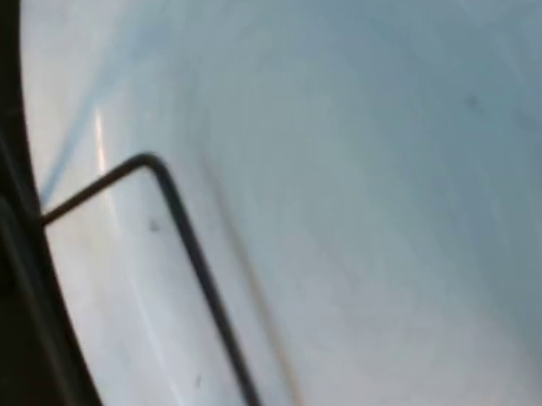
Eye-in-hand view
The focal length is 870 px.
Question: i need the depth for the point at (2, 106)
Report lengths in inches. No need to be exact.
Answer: 10 in

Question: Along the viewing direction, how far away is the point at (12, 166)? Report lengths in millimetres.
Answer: 259 mm

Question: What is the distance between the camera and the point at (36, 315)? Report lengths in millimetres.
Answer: 255 mm

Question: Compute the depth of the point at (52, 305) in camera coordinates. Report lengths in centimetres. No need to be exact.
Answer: 26 cm

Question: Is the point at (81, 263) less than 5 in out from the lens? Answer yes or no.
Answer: No

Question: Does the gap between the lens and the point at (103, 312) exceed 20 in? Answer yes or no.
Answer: No

